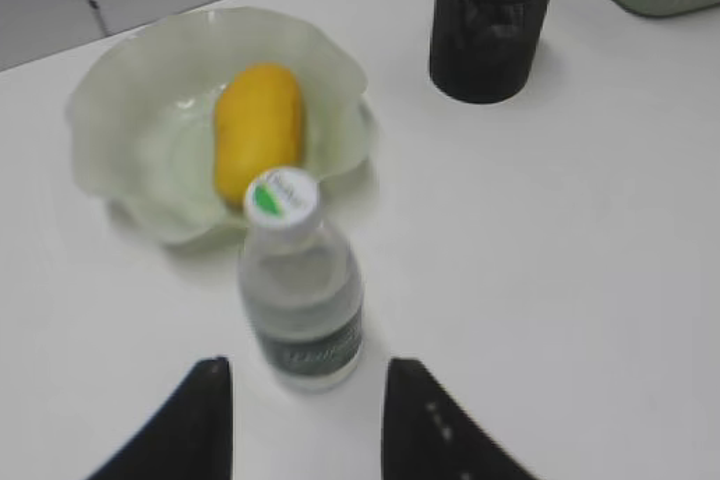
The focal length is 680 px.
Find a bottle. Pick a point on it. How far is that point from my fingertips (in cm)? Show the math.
Where the fingertips would meet: at (305, 427), depth: about 12.0 cm
Bottle: at (297, 276), depth: about 30.7 cm
Ahead = object depth - fingertip depth = 30.7 - 12.0 = 18.7 cm
Right of the fingertips: about 0.1 cm
Down from the fingertips: about -1.2 cm
Distance = sqrt(ahead^2 + right^2 + down^2) = sqrt(18.7^2 + 0.1^2 + (-1.2)^2) = 18.7 cm
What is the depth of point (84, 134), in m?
0.470
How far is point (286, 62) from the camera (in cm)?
51.6
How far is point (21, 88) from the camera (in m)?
0.572
